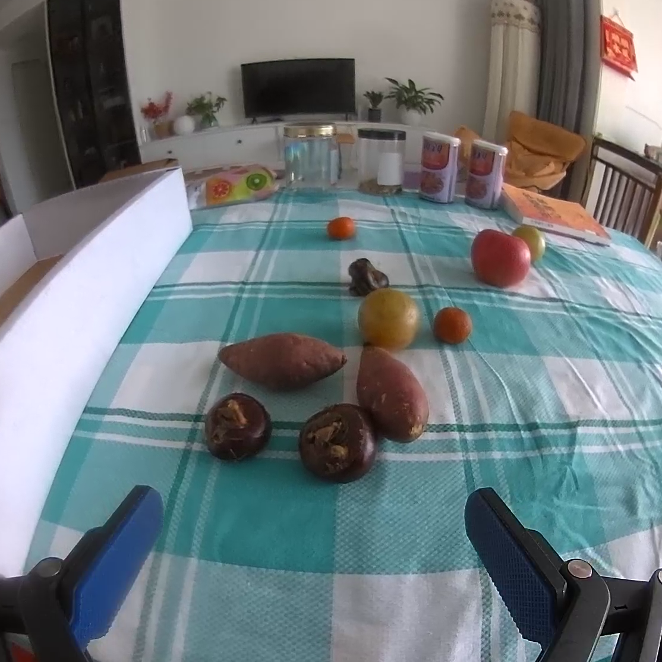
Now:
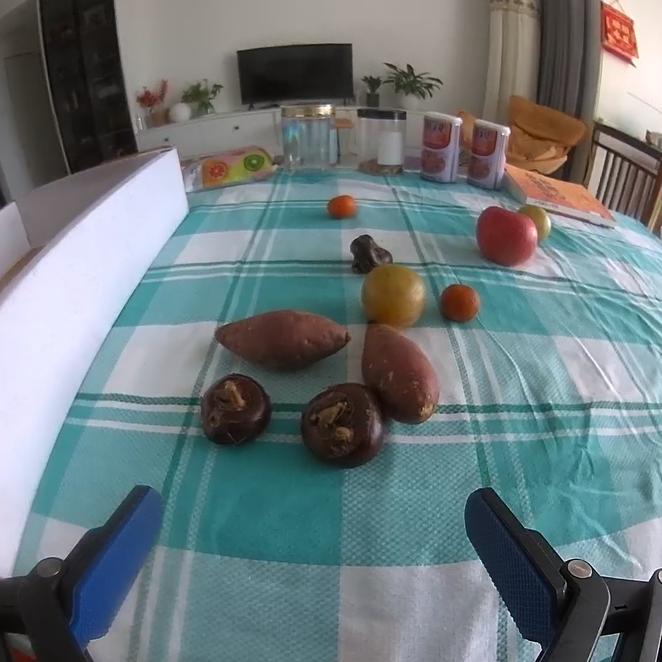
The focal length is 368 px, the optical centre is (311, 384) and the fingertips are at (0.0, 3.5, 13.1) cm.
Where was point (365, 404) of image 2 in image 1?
[359, 424]
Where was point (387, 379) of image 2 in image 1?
[380, 400]
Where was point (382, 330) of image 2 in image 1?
[377, 352]
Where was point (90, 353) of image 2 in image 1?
[98, 369]
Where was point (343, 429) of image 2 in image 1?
[337, 447]
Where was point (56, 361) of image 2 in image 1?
[66, 376]
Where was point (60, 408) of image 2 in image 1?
[68, 421]
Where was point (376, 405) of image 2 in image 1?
[368, 425]
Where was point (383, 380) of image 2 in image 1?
[376, 402]
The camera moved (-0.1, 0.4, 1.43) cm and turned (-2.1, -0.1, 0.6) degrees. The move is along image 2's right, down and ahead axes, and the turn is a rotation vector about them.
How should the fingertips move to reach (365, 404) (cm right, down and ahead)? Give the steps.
Same point in image 1: (359, 424)
Lens distortion: small
With the camera's turn undone = (359, 424) rotated by (2.1, 0.1, -0.6) degrees = (360, 410)
Shift in y = 410 − 404 = 6 px, too small to triangulate
Estimated depth ≈ 18.5 cm
Right of the camera = (x − centre x) × depth / focal length = (365 − 311) × 18.5 / 368 = 2.7 cm
Down from the camera = (y − centre y) × depth / focal length = (404 − 384) × 18.5 / 368 = 1.0 cm
From the fingertips = (right, down, depth) − fingertips = (2.7, 1.0, 18.5) − (0.0, 3.5, 13.1) = (2.7, -2.5, 5.4) cm
Between the fingers? no
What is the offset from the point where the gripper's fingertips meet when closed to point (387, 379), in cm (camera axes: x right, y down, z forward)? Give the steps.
Same point in image 1: (380, 400)
Lens distortion: small
With the camera's turn undone = (380, 400) rotated by (2.1, 0.1, -0.6) degrees = (381, 386)
Shift in y = 386 − 379 = 7 px, too small to triangulate
Estimated depth ≈ 19.3 cm
Right of the camera = (x − centre x) × depth / focal length = (387 − 311) × 19.3 / 368 = 4.0 cm
Down from the camera = (y − centre y) × depth / focal length = (379 − 384) × 19.3 / 368 = -0.3 cm
From the fingertips = (right, down, depth) − fingertips = (4.0, -0.3, 19.3) − (0.0, 3.5, 13.1) = (4.0, -3.8, 6.2) cm
Between the fingers? no
